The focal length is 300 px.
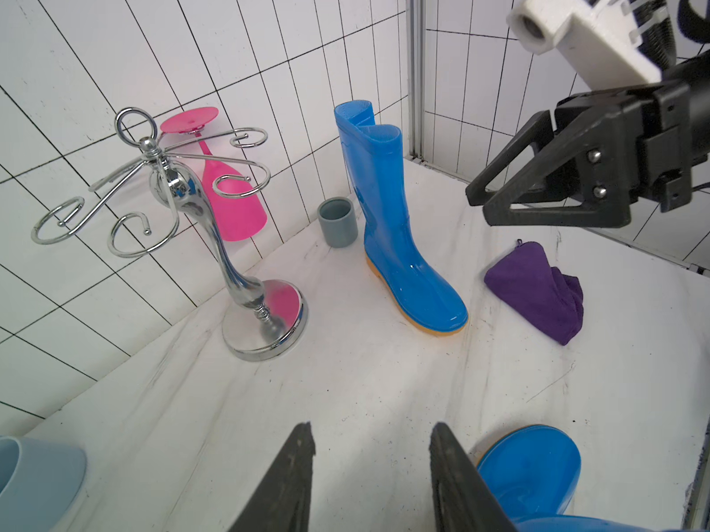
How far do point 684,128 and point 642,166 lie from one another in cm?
2.1

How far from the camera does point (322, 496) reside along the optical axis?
14.10 inches

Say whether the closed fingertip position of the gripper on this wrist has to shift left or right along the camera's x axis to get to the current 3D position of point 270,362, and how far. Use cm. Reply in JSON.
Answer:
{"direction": "left", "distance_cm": 13.6}

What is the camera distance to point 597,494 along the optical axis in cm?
32.6

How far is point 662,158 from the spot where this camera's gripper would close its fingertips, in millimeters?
203

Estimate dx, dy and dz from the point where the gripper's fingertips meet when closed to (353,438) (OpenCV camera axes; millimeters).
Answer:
(-3, 162, 297)

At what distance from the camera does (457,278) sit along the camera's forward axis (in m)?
0.53

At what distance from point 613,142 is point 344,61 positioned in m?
0.54

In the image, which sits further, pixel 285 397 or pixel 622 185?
pixel 285 397

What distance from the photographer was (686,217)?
1.568 feet

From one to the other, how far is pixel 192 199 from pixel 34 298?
282 mm

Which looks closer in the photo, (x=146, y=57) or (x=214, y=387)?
(x=146, y=57)

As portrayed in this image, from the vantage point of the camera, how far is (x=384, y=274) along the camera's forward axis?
0.51 m

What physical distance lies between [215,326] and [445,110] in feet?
2.19

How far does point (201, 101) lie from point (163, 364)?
15.47 inches

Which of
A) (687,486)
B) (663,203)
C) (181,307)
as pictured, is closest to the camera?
(663,203)

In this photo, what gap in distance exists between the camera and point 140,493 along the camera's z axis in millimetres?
386

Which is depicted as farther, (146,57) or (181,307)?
(181,307)

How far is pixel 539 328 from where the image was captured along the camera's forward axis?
447 millimetres

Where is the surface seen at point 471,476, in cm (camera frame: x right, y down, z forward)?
(2.7, 4.6, 7.0)

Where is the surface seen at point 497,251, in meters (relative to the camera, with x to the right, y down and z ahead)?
(0.267, -0.026, 0.553)

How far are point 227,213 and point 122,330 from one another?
27.3 centimetres

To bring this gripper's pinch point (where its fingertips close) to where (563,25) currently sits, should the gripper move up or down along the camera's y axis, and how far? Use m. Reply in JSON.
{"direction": "up", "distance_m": 0.179}

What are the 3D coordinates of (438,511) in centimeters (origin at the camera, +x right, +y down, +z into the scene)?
(2.4, 6.6, 8.5)

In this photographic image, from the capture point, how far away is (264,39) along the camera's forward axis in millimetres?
463

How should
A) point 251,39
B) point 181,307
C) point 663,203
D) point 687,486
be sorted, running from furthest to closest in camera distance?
1. point 181,307
2. point 251,39
3. point 687,486
4. point 663,203

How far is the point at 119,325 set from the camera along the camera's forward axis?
497 millimetres
